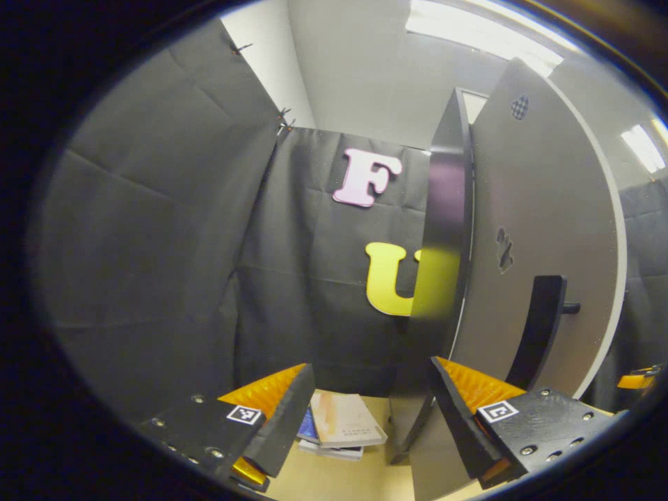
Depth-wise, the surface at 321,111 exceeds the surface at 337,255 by 134.3 centimetres.
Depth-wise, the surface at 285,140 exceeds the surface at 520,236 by 91.0 centimetres.
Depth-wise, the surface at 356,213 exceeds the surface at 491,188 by 72.0 centimetres.
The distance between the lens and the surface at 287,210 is 101.1 centimetres.
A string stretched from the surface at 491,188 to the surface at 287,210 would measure 87.4 centimetres.
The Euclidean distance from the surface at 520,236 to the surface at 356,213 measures 82.9 centimetres.
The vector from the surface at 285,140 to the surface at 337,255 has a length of 81.1 centimetres.
